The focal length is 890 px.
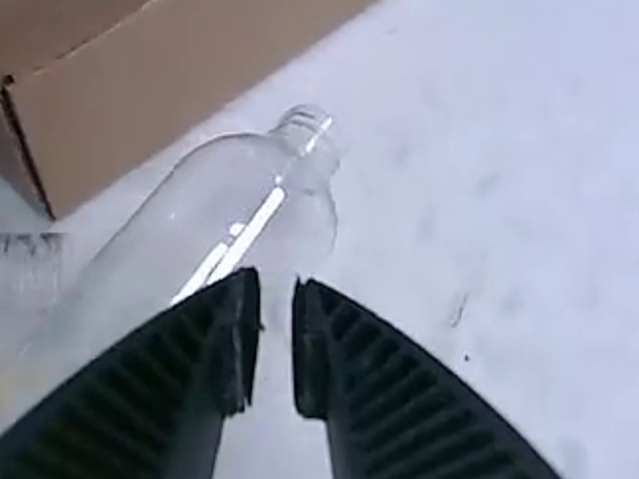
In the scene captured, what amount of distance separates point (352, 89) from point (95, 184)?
0.077 meters

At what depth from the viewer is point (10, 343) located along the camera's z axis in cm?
20.9

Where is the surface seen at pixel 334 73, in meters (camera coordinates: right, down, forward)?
(0.004, -0.049, 0.258)

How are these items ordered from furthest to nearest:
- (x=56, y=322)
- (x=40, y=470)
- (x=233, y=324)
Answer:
(x=56, y=322)
(x=233, y=324)
(x=40, y=470)

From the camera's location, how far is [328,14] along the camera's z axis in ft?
0.860

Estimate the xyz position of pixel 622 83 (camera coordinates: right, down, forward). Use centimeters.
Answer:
(8.7, -4.5, 25.6)

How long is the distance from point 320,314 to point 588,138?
13.9 cm

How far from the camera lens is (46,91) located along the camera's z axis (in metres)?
0.200

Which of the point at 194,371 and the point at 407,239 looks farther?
the point at 407,239

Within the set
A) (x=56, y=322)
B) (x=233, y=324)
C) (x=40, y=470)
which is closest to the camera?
(x=40, y=470)

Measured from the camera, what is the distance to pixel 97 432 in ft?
0.336

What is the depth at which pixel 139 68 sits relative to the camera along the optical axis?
0.710 ft

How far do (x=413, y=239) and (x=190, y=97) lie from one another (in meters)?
0.071

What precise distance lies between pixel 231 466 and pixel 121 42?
0.328ft

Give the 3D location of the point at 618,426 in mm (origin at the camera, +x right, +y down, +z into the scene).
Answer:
(65, 41, 196)

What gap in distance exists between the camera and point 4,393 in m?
0.201

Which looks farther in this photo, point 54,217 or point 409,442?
point 54,217

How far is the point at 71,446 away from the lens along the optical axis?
0.099 metres

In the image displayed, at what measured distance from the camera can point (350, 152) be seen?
9.48 inches

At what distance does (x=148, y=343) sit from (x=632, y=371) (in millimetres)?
126

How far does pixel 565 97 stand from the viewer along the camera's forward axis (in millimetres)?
252

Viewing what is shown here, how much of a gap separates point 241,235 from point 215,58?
0.051m
